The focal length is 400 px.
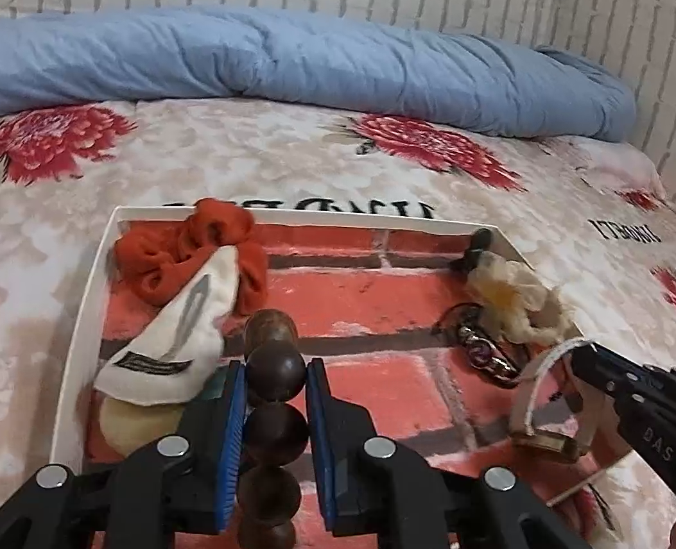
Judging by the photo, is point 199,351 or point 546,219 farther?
point 546,219

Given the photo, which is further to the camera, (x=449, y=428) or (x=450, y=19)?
(x=450, y=19)

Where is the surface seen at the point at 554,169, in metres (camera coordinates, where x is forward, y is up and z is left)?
(0.714, 0.211, -0.454)

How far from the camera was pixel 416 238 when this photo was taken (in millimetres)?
336

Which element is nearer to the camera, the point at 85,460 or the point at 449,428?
the point at 85,460

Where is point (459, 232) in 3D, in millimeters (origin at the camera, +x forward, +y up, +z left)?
(347, 37, -111)

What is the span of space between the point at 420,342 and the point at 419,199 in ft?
0.691

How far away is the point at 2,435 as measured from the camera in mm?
131

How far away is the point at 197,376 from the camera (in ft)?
0.493

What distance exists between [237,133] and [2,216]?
1.006 feet

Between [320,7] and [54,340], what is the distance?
1040mm

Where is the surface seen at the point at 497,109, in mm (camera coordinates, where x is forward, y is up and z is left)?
(719, 331, -338)

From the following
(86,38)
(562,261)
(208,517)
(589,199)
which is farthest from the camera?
(589,199)

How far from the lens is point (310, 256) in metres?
0.302

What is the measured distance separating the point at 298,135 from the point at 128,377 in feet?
1.433

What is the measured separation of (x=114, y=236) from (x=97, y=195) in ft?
0.365

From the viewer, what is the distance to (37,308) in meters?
0.197

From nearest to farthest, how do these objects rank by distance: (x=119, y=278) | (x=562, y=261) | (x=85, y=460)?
(x=85, y=460)
(x=119, y=278)
(x=562, y=261)

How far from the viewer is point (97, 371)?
17.8 cm

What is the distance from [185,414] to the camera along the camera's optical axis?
87 millimetres

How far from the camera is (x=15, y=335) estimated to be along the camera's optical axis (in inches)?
6.95

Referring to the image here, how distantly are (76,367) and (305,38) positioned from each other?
65.1 cm

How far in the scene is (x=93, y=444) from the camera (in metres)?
0.148
